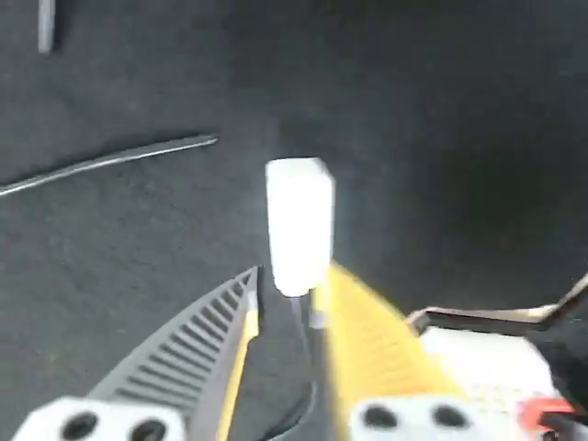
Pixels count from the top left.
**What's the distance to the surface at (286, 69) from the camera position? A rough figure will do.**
16 cm

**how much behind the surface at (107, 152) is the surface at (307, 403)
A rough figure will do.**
6 cm

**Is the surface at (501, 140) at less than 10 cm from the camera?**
No

